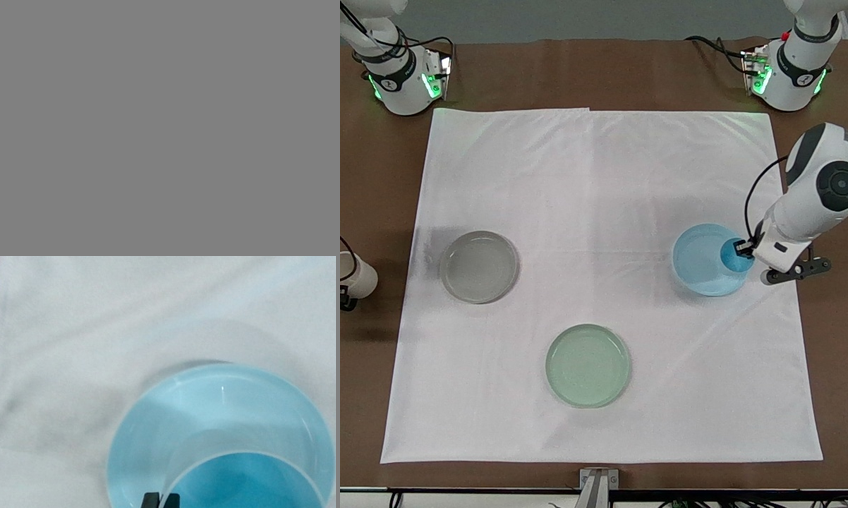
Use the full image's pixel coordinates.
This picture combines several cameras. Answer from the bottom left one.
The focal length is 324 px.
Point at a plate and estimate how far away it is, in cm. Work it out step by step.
Location: (153, 440)
Edges: (119, 426), (331, 484)
Span in the image = √((331 - 119)² + (484 - 426)²) = 220 px
Actual span ≈ 18.8 cm
Depth = focal length · actual span / span in the image = 324 · 18.8 / 220 = 27.7 cm
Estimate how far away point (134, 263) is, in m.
0.235
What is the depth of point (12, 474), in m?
0.273
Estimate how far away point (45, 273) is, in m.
0.235
